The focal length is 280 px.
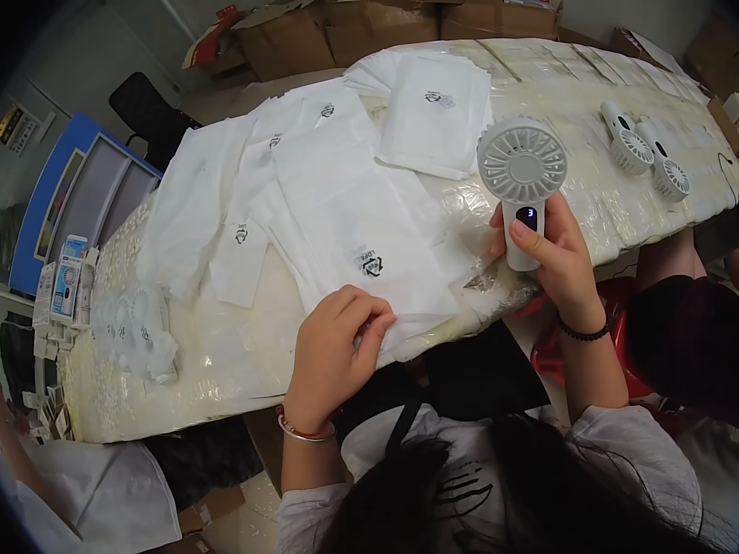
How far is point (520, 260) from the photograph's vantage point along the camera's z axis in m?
0.235

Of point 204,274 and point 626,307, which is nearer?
point 204,274

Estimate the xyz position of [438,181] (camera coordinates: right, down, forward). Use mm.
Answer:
(72, -102, 285)

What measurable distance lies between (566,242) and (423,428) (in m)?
0.335

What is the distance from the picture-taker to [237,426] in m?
0.727

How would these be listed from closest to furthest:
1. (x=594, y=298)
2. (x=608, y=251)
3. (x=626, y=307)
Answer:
1. (x=594, y=298)
2. (x=608, y=251)
3. (x=626, y=307)

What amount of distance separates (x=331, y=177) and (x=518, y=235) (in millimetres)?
201

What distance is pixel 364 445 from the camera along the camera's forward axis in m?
0.397

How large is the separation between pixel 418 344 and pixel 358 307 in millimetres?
73

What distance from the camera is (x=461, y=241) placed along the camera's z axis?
263 millimetres

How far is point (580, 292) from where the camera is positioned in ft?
0.592

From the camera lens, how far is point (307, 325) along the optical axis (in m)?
0.246

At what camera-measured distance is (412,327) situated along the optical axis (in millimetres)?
261

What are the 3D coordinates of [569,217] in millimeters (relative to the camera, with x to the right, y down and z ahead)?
(164, -52, 188)

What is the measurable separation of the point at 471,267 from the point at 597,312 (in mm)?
131

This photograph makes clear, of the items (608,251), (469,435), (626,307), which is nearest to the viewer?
(608,251)

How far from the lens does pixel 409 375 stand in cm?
53.5

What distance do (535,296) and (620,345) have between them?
0.481 metres

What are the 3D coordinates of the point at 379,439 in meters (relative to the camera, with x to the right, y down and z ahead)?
(0.013, 0.257, 0.397)

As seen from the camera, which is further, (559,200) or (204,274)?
(204,274)

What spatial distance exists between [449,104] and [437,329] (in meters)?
0.262

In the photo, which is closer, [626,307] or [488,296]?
[488,296]

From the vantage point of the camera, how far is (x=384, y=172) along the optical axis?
11.53 inches
